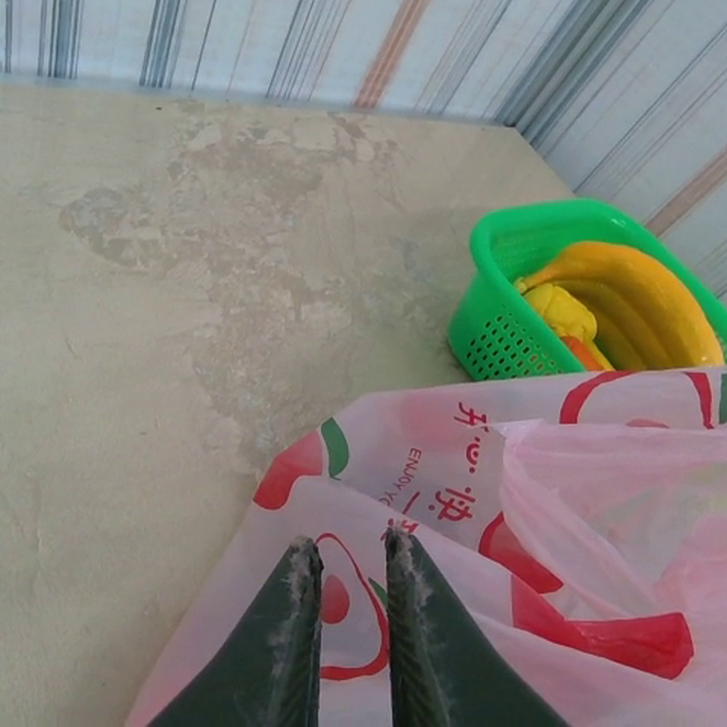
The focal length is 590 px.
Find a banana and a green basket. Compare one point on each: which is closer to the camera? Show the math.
Banana: at (650, 291), depth ≈ 47.7 cm
Green basket: at (499, 340), depth ≈ 42.1 cm
Comparison: 42.1 < 47.7
Closer: green basket
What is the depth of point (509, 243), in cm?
46.6
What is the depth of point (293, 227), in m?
0.485
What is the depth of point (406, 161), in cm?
64.2
